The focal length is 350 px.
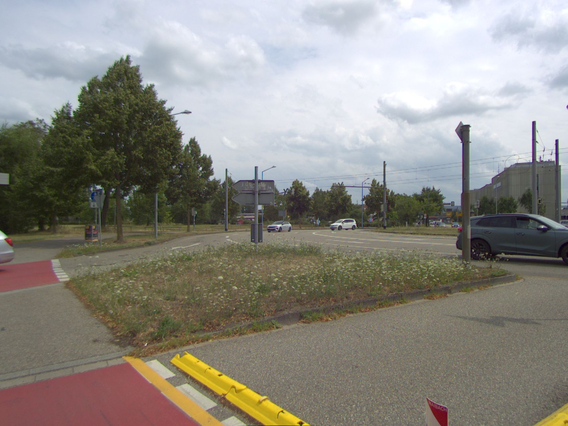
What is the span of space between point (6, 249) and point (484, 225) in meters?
15.8

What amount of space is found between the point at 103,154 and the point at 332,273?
17376 millimetres

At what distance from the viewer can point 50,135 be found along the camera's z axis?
2133cm

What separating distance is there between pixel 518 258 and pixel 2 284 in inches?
584

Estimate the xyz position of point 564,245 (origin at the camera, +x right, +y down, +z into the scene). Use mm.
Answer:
(8635, 953, 10771)

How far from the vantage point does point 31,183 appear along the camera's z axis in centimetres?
2982

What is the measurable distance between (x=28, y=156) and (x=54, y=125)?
17.2m

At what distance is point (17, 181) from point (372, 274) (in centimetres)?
3332

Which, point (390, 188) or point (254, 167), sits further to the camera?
point (390, 188)

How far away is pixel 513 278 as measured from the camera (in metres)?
8.37

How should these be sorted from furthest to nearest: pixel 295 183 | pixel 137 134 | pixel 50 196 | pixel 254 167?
pixel 295 183 > pixel 50 196 > pixel 137 134 > pixel 254 167

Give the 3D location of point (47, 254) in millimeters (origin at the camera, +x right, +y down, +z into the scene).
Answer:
(-10229, 1720, 15024)

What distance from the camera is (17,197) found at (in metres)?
33.0

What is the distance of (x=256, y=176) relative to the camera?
14356mm

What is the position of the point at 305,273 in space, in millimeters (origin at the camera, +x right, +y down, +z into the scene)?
(440, 1205, 7232)

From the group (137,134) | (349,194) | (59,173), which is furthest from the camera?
(349,194)

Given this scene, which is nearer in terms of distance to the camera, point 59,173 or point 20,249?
point 20,249

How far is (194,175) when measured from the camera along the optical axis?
3980 cm

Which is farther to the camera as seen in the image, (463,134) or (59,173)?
(59,173)

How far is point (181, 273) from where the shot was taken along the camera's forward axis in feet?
26.8

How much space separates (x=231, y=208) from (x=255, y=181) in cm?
5443

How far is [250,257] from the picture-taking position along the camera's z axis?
39.0 feet

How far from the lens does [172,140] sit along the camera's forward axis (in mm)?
22901
